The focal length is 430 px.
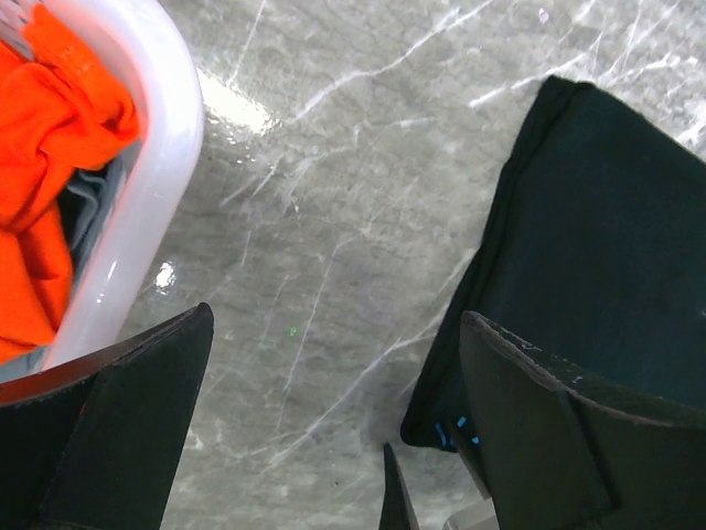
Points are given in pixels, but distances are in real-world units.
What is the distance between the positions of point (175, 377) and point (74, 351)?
0.103ft

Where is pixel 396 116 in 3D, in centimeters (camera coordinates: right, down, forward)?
(2.5, -8.3, 23.6)

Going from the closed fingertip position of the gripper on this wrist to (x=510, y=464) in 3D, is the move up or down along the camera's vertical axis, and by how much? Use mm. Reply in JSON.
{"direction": "down", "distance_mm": 28}

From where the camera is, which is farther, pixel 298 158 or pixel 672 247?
pixel 672 247

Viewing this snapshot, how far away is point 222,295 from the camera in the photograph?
0.764 ft

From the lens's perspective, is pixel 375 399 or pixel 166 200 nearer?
pixel 166 200

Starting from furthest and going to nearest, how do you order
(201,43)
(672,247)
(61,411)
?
(672,247)
(201,43)
(61,411)

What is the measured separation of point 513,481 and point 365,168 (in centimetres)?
17.7

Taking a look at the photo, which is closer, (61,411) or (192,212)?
(61,411)

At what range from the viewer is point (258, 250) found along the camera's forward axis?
0.232 meters

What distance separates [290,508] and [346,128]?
23.7 cm

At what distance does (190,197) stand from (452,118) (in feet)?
0.492

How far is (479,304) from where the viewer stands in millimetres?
269

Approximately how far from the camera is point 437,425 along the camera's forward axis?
27.9cm

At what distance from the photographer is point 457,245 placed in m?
0.264

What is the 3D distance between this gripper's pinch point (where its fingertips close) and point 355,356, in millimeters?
120

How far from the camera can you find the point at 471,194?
0.259 m

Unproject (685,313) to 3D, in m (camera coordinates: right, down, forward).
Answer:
(0.238, 0.032, 0.303)

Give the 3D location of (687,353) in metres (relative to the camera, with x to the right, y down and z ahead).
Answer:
(0.248, 0.063, 0.315)

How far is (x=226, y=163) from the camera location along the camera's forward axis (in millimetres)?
218

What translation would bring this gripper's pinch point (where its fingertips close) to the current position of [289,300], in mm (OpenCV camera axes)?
(-29, 1, 94)

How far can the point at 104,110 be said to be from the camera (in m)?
0.129

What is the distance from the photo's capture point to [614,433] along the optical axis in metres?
0.060

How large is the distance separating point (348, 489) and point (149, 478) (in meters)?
0.211

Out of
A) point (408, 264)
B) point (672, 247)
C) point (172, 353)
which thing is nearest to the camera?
point (172, 353)

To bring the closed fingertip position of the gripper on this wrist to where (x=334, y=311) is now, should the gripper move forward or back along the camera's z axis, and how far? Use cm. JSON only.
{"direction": "forward", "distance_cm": 10.4}

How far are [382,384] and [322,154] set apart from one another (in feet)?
0.478
